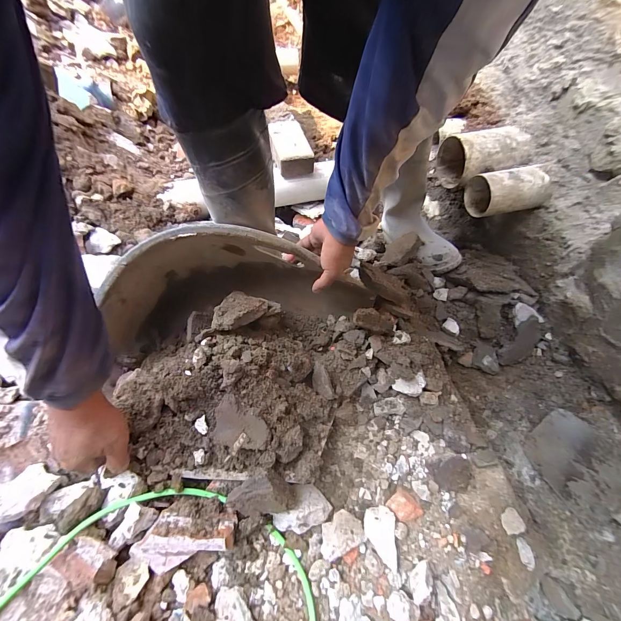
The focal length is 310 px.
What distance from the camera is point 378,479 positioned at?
462 mm

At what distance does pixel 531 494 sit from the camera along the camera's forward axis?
1.739ft

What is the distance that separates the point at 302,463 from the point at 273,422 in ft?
0.228

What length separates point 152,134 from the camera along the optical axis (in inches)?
44.97

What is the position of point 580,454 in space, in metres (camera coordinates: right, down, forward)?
(0.491, 0.263, 0.559)

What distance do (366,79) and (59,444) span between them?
50.5cm

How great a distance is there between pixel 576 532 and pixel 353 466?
1.285ft

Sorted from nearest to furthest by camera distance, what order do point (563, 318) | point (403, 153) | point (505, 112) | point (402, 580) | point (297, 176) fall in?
point (403, 153) < point (402, 580) < point (563, 318) < point (505, 112) < point (297, 176)

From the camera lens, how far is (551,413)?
0.599m

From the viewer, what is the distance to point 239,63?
15.74 inches

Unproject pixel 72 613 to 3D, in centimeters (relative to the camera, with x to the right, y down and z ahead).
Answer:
(-26.8, 34.1, 34.6)

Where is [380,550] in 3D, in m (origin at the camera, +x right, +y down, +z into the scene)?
(0.094, 0.322, 0.412)

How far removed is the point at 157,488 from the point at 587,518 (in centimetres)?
67.6

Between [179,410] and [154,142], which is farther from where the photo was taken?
[154,142]

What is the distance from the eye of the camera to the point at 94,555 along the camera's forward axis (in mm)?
358

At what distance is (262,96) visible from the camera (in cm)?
44.3

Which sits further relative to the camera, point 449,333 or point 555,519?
point 449,333

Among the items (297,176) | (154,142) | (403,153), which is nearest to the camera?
(403,153)

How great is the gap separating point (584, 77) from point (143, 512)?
1.044 metres

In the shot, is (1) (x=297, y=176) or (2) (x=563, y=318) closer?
(2) (x=563, y=318)

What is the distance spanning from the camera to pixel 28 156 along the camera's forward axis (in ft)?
0.624

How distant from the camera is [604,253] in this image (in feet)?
1.852

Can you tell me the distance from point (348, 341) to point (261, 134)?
0.378 metres
